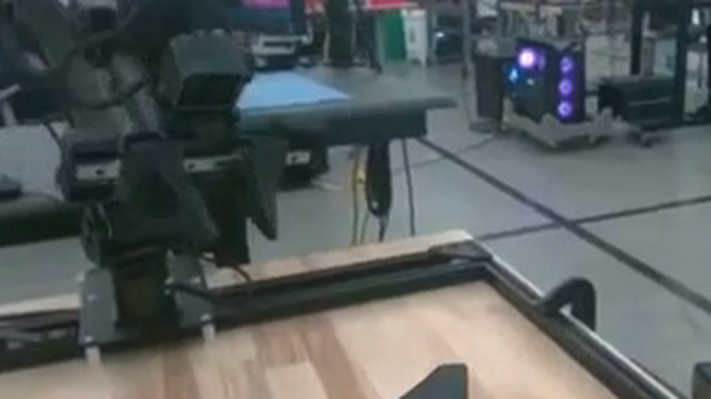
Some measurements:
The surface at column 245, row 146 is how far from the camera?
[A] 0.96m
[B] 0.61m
[B] 0.61m
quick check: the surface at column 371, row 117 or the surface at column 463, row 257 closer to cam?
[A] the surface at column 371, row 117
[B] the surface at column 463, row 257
[B] the surface at column 463, row 257
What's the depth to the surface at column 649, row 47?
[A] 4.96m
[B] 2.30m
[A] 4.96m
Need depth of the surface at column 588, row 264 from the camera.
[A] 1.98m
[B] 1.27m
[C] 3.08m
[C] 3.08m
